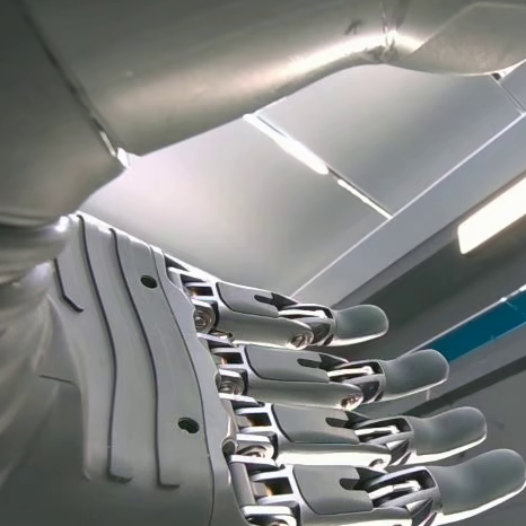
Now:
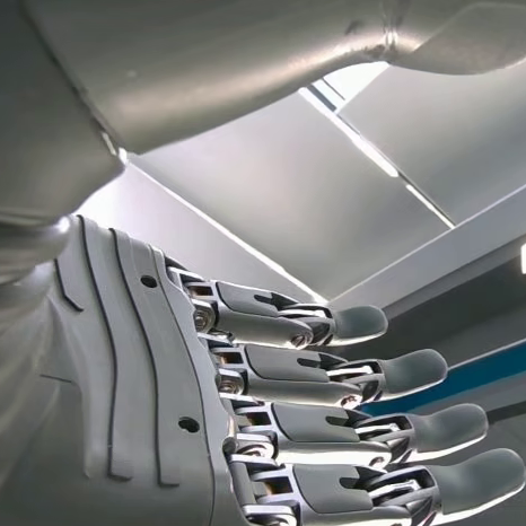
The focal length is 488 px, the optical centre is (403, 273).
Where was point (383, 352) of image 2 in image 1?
hidden
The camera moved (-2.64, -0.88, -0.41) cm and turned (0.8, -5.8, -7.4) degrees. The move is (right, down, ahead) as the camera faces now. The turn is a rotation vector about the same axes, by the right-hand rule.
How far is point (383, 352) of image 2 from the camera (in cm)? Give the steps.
Match in image 1: hidden, so can't triangulate
Estimated depth ≈ 285.4 cm
